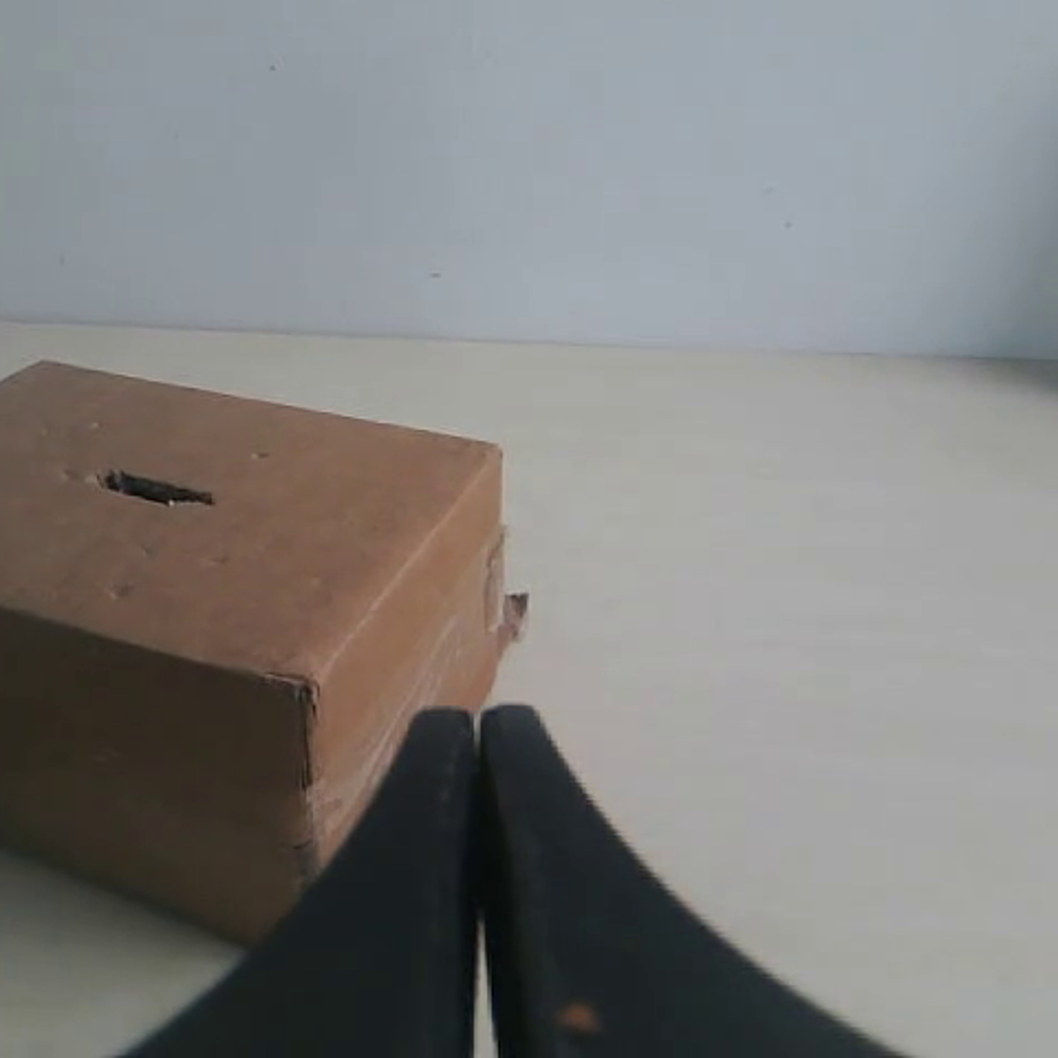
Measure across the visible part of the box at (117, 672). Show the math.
Actual size ≈ 16.7 cm
Edges: (81, 873), (170, 387)
Size in the image = √((170 − 81)² + (873 − 387)²) = 494 px
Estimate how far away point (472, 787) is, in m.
0.098
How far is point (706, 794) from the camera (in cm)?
36.7
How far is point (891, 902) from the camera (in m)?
0.330
